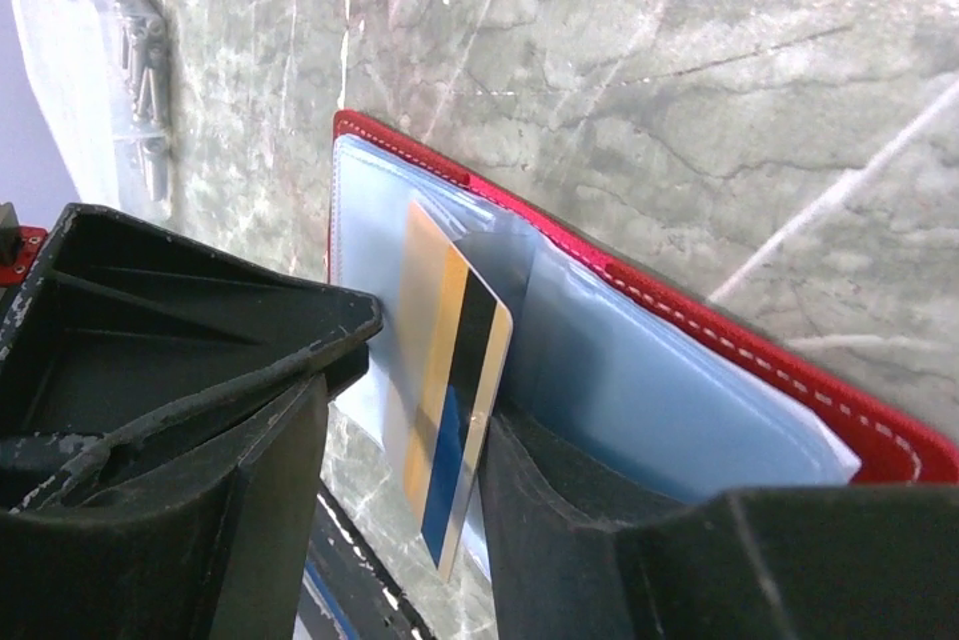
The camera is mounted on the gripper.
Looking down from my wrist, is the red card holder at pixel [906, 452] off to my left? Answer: no
